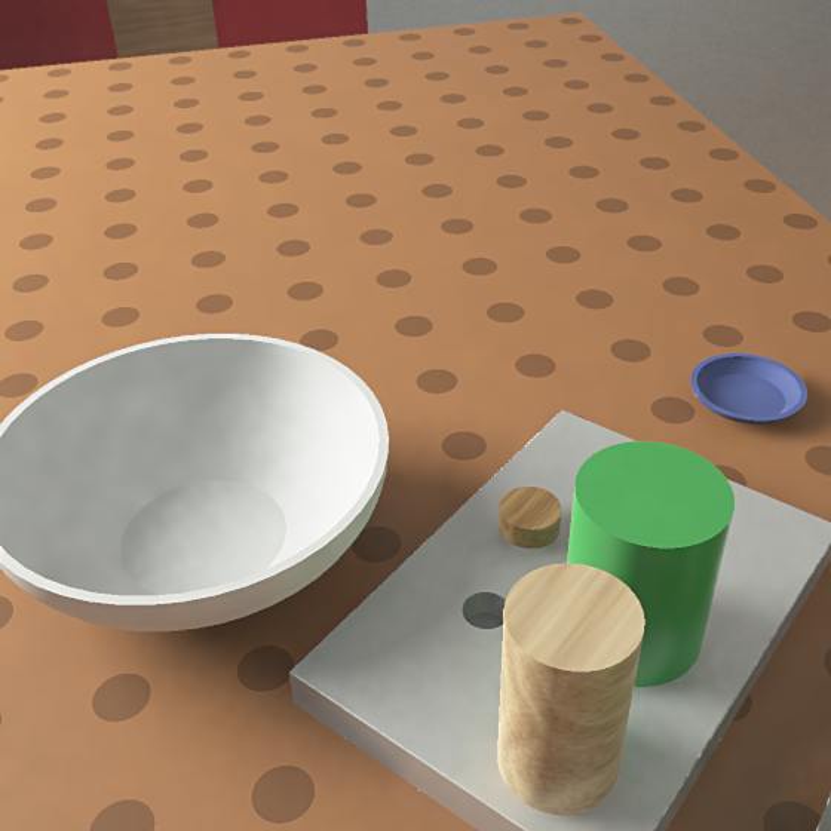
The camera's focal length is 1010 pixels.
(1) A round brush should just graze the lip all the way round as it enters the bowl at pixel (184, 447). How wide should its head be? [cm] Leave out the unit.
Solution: 15
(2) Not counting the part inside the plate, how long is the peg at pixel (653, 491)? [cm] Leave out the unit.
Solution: 6
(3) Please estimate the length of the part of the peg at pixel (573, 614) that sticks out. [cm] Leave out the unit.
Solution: 7
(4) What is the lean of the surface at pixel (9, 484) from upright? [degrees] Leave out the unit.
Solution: 25
